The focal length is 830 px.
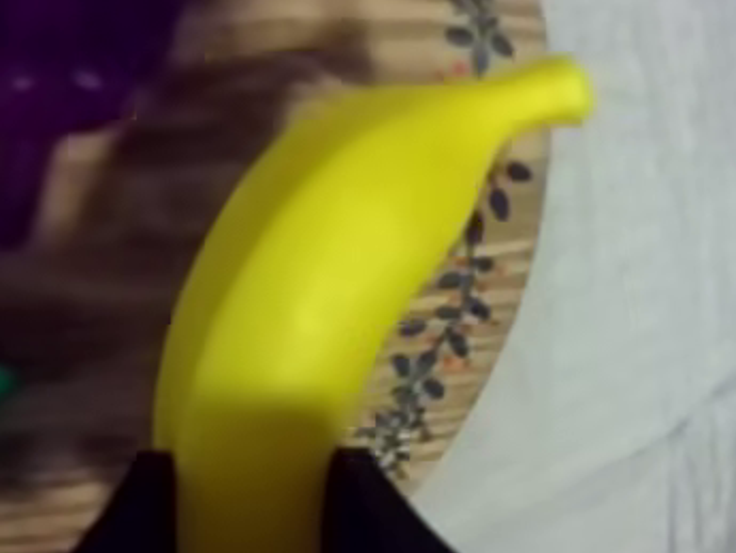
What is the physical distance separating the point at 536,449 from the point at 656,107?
0.403 feet

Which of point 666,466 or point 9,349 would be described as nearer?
point 9,349

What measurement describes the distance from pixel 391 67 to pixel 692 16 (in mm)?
124

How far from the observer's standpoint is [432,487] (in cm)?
26.4

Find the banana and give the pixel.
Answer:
[342,257]

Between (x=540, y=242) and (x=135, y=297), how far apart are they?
127mm

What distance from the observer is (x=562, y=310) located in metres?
0.268

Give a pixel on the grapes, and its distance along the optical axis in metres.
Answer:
[26,11], 0.157 metres

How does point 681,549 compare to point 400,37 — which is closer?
point 400,37

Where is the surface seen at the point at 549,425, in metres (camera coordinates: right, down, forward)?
(0.063, 0.050, 0.276)

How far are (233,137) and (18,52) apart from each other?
0.208ft

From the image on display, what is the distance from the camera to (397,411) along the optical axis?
24.0 centimetres

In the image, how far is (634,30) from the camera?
257mm

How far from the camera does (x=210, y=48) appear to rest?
0.199 metres

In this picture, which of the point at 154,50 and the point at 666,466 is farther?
the point at 666,466

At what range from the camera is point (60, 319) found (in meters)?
0.203

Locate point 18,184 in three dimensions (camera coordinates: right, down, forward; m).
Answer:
(-0.083, -0.023, 0.185)

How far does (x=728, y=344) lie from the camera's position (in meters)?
0.301

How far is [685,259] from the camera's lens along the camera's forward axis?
0.930ft
